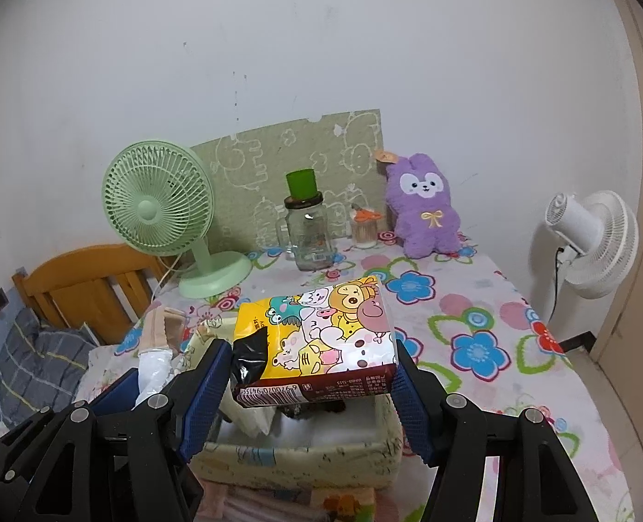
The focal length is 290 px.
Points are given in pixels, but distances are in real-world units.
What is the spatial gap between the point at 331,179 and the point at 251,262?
0.257 meters

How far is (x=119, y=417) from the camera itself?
0.060m

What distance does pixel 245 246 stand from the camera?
683 millimetres

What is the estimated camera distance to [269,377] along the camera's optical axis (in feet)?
0.331

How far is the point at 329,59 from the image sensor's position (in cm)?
48.3

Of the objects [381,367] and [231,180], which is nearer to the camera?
[381,367]

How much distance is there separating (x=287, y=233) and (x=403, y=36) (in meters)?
0.539

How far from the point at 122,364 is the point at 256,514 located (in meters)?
0.365

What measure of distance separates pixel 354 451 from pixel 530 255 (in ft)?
2.717

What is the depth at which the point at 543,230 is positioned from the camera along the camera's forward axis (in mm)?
648

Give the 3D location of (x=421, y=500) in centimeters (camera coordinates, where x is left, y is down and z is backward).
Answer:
(-9.0, 20.3, -16.8)

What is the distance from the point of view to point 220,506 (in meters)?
0.176

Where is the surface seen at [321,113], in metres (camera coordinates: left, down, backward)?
(-0.003, -0.310, -0.541)

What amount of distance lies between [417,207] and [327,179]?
20.9cm

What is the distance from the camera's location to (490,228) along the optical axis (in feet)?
2.146

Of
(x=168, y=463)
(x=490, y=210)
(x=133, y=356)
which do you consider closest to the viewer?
(x=168, y=463)

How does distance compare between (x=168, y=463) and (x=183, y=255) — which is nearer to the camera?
(x=168, y=463)

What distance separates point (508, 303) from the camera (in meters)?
0.364

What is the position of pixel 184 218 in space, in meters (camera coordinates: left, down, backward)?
(0.221, -0.072, -0.422)

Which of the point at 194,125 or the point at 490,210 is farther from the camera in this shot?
the point at 490,210

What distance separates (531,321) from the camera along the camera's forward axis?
31.9 cm

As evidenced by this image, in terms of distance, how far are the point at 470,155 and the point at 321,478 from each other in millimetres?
673

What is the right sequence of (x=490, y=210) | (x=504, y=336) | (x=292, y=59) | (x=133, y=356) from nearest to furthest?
(x=504, y=336), (x=133, y=356), (x=292, y=59), (x=490, y=210)
